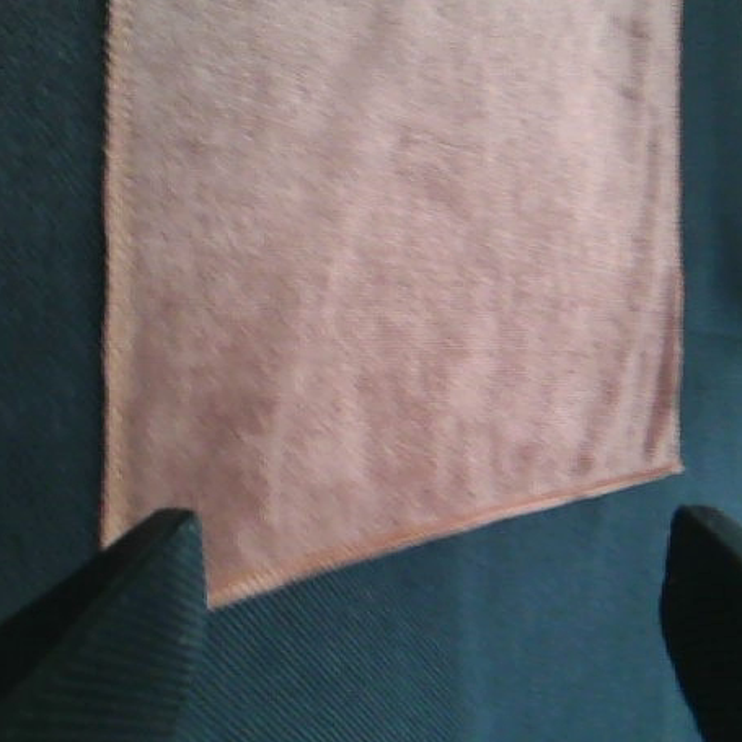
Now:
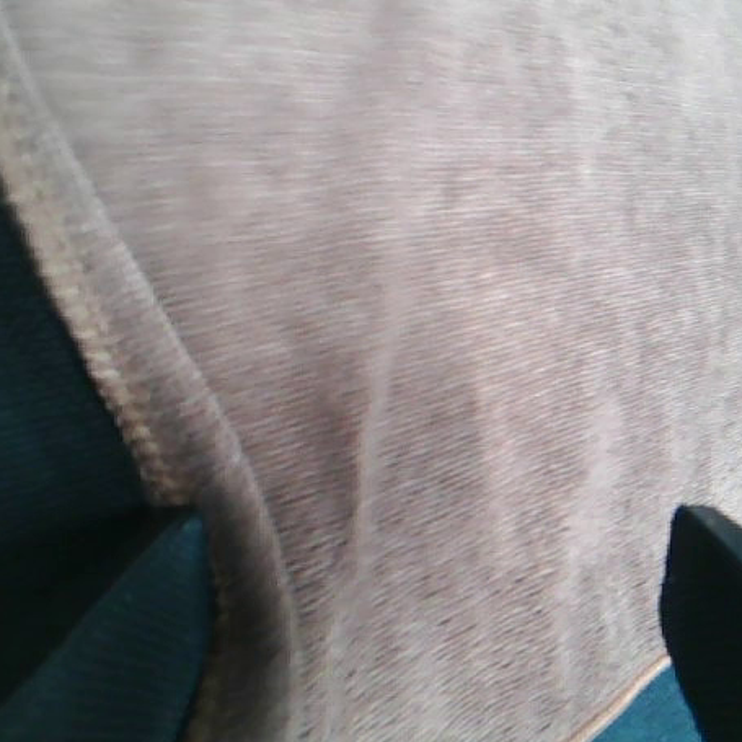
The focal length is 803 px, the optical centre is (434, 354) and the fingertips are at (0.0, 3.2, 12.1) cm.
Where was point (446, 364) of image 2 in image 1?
[388, 246]
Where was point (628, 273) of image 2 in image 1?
[510, 237]
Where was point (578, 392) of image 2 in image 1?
[469, 300]
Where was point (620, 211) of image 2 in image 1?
[509, 194]
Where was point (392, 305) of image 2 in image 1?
[361, 195]
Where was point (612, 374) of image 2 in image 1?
[493, 298]
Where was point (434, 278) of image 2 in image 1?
[388, 190]
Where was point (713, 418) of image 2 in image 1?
[559, 361]
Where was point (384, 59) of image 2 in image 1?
[373, 45]
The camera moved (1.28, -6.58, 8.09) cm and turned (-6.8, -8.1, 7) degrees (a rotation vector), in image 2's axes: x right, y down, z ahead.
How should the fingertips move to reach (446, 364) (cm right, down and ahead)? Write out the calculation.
Same point in image 1: (388, 246)
Lens distortion: small
Without the rotation = (388, 246) rotated by (6.8, 8.1, -7) degrees = (483, 147)
Parallax in y = 147 - 364 = -217 px
Pixels from centre = 147 - 354 = -207 px
Depth = (focal length × move down - pixels from centre × move ahead) / parallax = (803 × (-6.58) - (-207) × 8.09) / (-217) = (-5283.74 - (-1674.63)) / (-217) = -3609.11 / (-217) = 16.6 cm
Right of the camera = (x - centre x) × depth / focal length = (446 - 434) × 16.6 / 803 = 0.2 cm
Down from the camera = (y - centre y) × depth / focal length = (364 - 354) × 16.6 / 803 = 0.2 cm
Offset = (right, down, depth) - fingertips = (0.2, 0.2, 16.6) - (0.0, 3.2, 12.1) = (0.2, -3.0, 4.5) cm
Would closing now pinch that exact spot? no
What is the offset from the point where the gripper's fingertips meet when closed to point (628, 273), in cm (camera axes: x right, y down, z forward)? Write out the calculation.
Same point in image 1: (510, 237)
Lens distortion: small
Without the rotation = (510, 237) rotated by (6.8, 8.1, -7) degrees = (608, 118)
Parallax in y = 118 - 273 = -155 px
Pixels from centre = 118 - 354 = -236 px
Depth = (focal length × move down - pixels from centre × move ahead) / parallax = (803 × (-6.58) - (-236) × 8.09) / (-155) = (-5283.74 - (-1909.24)) / (-155) = -3374.5 / (-155) = 21.8 cm
Right of the camera = (x - centre x) × depth / focal length = (628 - 434) × 21.8 / 803 = 5.3 cm
Down from the camera = (y - centre y) × depth / focal length = (273 - 354) × 21.8 / 803 = -2.2 cm
Offset = (right, down, depth) - fingertips = (5.3, -2.2, 21.8) - (0.0, 3.2, 12.1) = (5.3, -5.4, 9.7) cm
Would closing now pinch that exact spot? no
